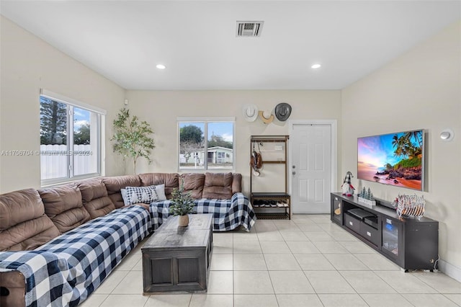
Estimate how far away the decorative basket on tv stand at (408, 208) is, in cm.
243.9
